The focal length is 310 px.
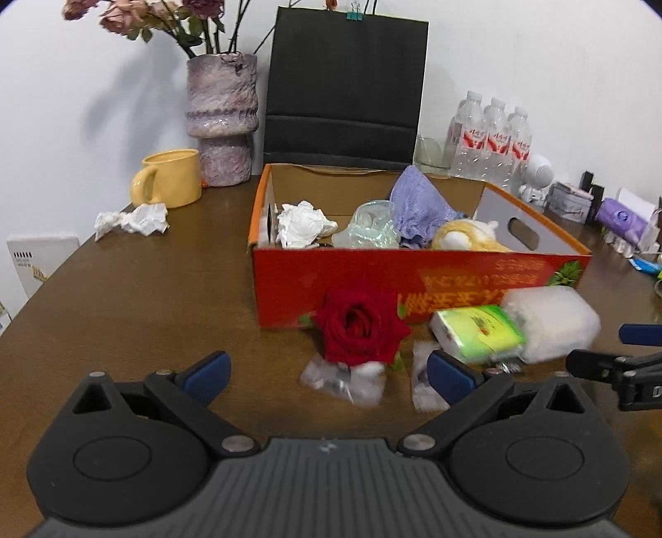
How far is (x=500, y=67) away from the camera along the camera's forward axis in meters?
0.482

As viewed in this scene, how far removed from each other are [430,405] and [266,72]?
590 millimetres

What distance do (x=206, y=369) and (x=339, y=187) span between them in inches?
13.05

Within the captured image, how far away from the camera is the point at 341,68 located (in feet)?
1.364

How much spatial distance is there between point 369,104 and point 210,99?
10.22 inches

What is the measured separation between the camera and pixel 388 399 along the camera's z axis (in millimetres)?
181

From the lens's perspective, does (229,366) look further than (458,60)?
No

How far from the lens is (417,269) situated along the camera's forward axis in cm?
20.8

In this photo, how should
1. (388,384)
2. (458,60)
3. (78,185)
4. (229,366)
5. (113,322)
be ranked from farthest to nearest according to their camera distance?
(78,185)
(458,60)
(113,322)
(388,384)
(229,366)

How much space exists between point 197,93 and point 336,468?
0.538 m

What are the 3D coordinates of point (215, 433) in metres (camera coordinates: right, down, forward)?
(-0.026, 0.036, 0.062)

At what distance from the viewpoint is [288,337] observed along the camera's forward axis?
0.224 m

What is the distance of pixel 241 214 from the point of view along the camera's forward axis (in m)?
0.412

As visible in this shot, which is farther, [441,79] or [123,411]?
[441,79]

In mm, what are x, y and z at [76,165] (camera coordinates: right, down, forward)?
(-637, -282, 548)

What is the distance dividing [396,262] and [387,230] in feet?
0.236

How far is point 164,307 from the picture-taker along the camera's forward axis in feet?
0.781

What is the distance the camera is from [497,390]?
79 mm

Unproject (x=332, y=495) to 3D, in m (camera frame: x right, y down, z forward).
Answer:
(0.001, 0.038, 0.044)

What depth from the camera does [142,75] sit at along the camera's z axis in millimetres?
468

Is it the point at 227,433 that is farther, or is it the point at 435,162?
the point at 435,162

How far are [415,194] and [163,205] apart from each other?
345mm

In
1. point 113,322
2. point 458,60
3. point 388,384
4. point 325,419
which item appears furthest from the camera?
point 458,60
